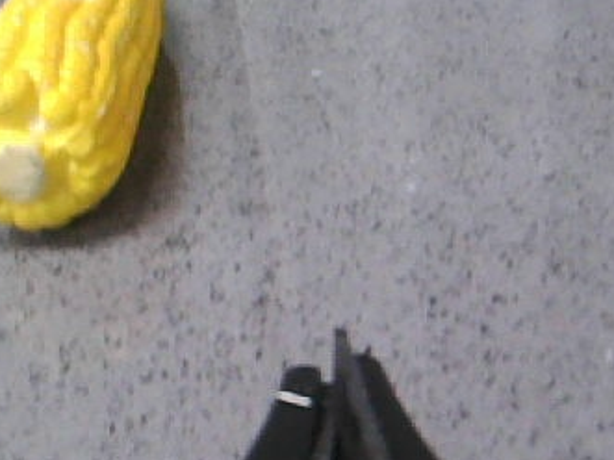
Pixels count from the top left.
the spot at [110, 28] depth value (cm): 26.2
the spot at [312, 169] depth value (cm): 26.9
the spot at [601, 310] depth value (cm): 20.9
the spot at [340, 136] depth value (cm): 28.2
the spot at [403, 223] depth value (cm): 24.3
the spot at [394, 416] depth value (cm): 9.7
